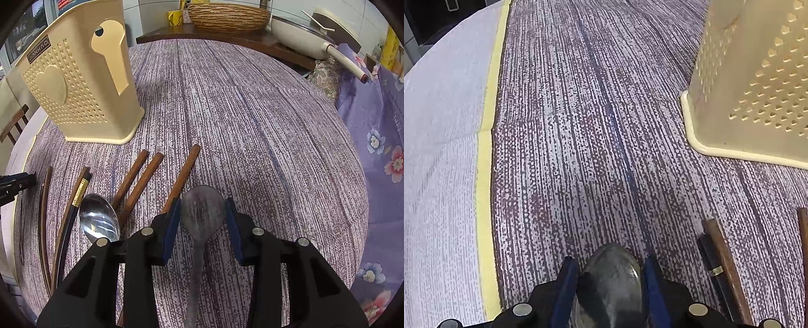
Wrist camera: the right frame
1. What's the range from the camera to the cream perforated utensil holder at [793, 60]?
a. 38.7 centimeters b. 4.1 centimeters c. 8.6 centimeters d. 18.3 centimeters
c. 8.6 centimeters
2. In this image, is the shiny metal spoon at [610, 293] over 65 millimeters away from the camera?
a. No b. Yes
b. Yes
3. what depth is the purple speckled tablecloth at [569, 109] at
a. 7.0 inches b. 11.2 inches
a. 7.0 inches
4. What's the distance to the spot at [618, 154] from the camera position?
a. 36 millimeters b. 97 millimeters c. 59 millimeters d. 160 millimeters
d. 160 millimeters
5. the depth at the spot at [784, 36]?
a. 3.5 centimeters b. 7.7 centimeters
b. 7.7 centimeters
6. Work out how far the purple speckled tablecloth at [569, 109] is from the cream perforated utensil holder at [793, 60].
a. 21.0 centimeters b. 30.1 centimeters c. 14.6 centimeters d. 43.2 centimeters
c. 14.6 centimeters
